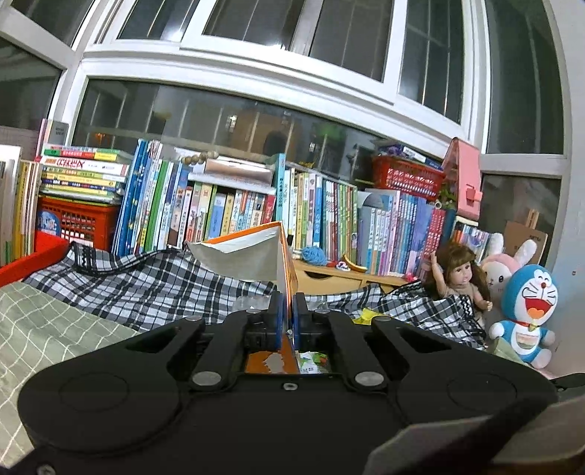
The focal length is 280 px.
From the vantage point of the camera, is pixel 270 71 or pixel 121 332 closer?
pixel 121 332

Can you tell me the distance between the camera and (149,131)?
0.775 meters

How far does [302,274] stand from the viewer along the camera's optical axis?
2.114 feet

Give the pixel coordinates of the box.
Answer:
(287, 265)

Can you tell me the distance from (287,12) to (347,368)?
1033mm

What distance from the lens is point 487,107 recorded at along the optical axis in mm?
796

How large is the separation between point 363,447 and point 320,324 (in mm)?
66

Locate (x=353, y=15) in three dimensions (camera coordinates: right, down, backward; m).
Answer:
(0.219, -0.788, -0.736)

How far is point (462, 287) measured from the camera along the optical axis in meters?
0.614

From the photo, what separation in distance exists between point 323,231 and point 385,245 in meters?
0.167

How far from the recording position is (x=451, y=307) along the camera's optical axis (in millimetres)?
607

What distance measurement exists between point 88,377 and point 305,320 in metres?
0.081

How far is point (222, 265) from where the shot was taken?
165mm

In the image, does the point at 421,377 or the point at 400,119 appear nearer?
the point at 421,377

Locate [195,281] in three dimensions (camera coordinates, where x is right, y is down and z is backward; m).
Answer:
(-0.208, 0.096, -0.567)

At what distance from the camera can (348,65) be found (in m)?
0.774

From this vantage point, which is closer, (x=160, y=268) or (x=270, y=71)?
(x=160, y=268)

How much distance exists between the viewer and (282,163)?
0.629 m
